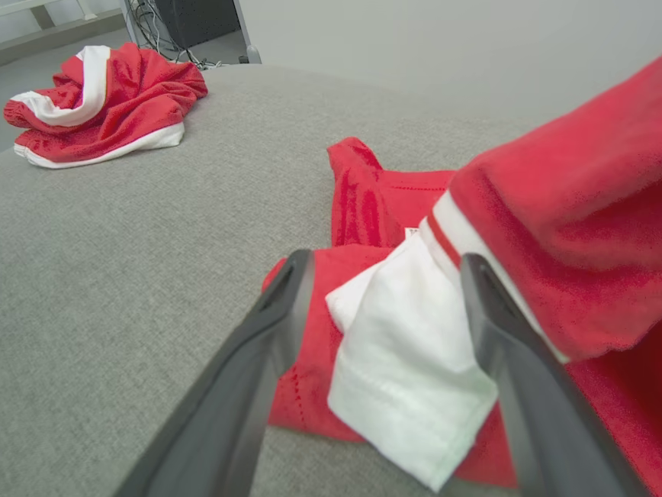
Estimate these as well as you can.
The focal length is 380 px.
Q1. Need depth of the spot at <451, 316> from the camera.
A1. 10.2 cm

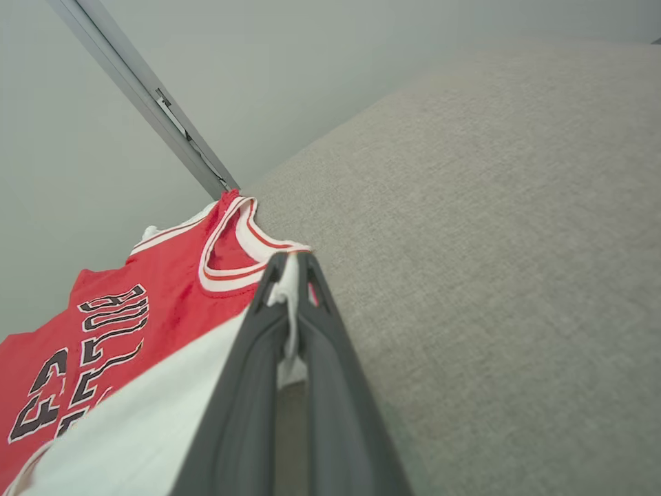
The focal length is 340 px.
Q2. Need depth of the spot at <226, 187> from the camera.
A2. 72.1 cm

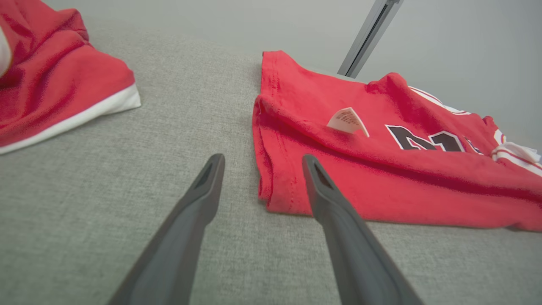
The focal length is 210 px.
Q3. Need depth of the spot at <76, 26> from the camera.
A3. 17.5 cm

